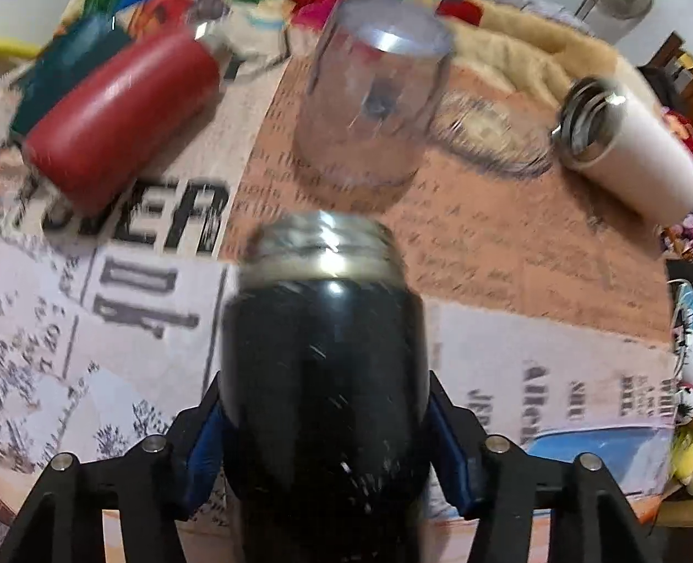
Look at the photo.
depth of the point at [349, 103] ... 13.1 cm.
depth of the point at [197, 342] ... 13.1 cm.
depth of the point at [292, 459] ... 6.9 cm.
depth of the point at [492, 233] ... 17.7 cm.
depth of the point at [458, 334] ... 15.3 cm.
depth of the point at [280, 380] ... 7.4 cm.
